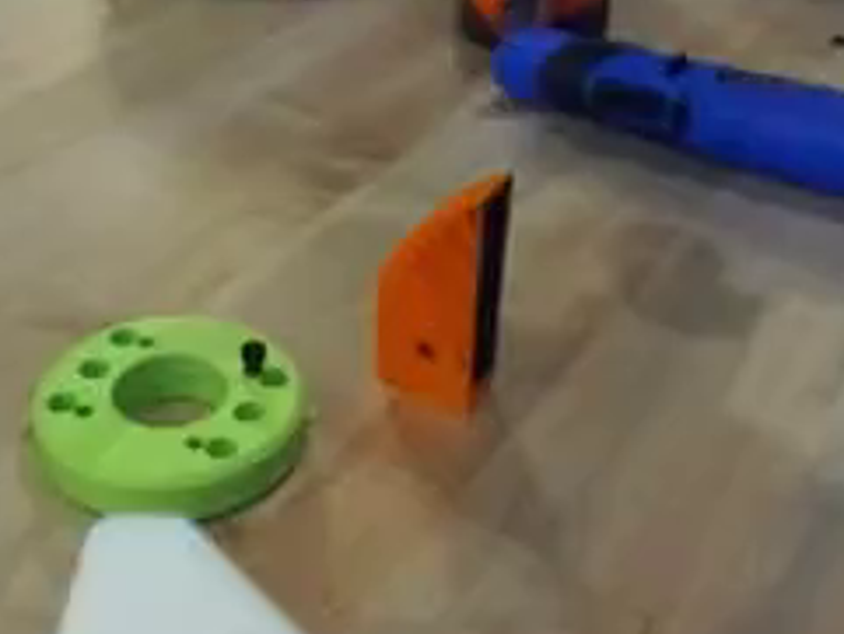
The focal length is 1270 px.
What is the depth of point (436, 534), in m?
0.40
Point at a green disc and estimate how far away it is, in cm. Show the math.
Position in the image: (166, 404)
Opposite edges: (33, 416), (306, 416)
Apparent size = 306 − 33 = 273 px
Real size ≈ 8.7 cm
Distance = focal length × real size ÷ apparent size = 1270 × 8.7 ÷ 273 = 40.5 cm
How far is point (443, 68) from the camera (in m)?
0.68
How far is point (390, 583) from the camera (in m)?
0.38
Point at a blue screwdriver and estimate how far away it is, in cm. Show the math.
Position in the image: (789, 131)
Opposite edges: (711, 157), (733, 69)
Apparent size = √((733 − 711)² + (157 − 69)²) = 91 px
Real size ≈ 4.1 cm
Distance = focal length × real size ÷ apparent size = 1270 × 4.1 ÷ 91 = 57.2 cm
